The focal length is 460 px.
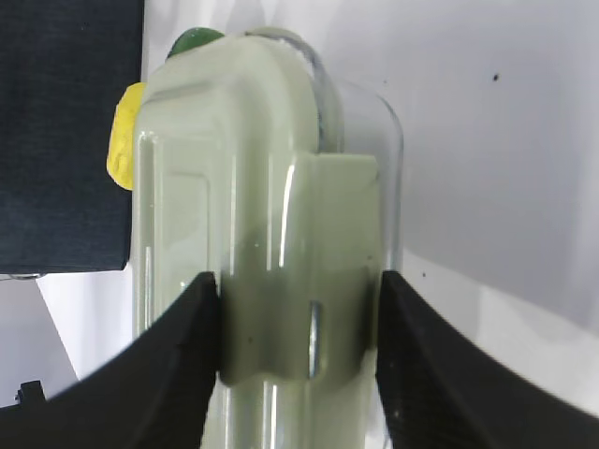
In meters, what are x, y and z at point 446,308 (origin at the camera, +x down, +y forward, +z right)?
(0.028, 0.127, 0.040)

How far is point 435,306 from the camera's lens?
13.0cm

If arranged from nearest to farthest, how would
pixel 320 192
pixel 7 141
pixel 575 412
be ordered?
pixel 575 412 → pixel 320 192 → pixel 7 141

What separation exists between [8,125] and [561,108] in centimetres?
30.9

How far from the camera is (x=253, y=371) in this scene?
103 mm

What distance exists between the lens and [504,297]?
0.114m

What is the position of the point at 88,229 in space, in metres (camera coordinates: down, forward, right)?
(0.016, 0.328, -0.152)

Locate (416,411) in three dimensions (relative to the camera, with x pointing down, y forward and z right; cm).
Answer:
(3.7, 8.5, 2.1)

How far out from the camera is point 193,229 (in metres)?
0.125

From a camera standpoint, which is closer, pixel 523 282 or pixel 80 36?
pixel 523 282

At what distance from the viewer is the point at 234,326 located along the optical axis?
105mm

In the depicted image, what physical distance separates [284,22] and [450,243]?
111 millimetres

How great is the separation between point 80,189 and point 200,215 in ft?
0.773

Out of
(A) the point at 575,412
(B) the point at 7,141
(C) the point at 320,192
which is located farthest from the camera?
(B) the point at 7,141

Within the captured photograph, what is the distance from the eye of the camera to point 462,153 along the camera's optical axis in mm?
120

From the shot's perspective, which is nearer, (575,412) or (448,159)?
(575,412)

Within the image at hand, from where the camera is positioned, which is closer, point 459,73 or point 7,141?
point 459,73

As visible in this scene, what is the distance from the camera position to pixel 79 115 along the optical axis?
1.023 ft

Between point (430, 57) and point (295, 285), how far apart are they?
0.243 ft

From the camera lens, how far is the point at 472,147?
4.63 inches

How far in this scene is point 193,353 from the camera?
8.9cm

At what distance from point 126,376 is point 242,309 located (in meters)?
0.033

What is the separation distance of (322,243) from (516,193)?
0.049 metres
